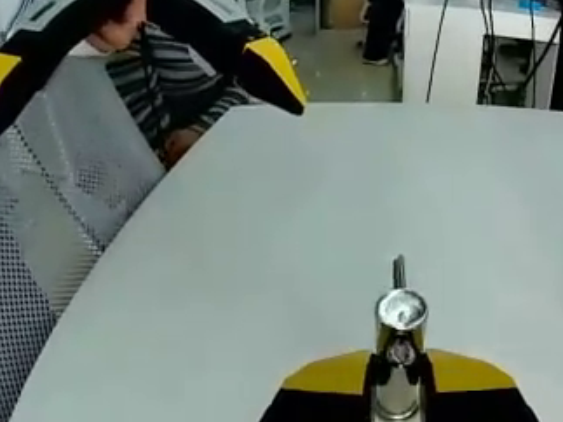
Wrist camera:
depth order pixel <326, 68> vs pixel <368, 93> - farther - Pixel <326, 68>
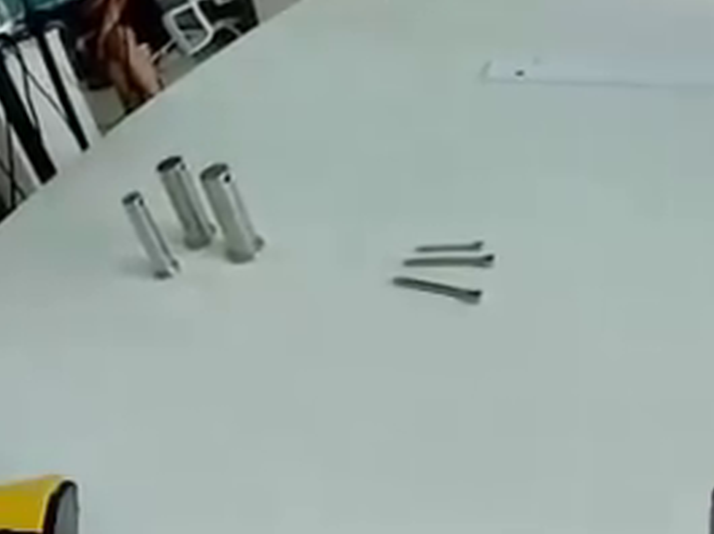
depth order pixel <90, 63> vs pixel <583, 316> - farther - Pixel <90, 63>
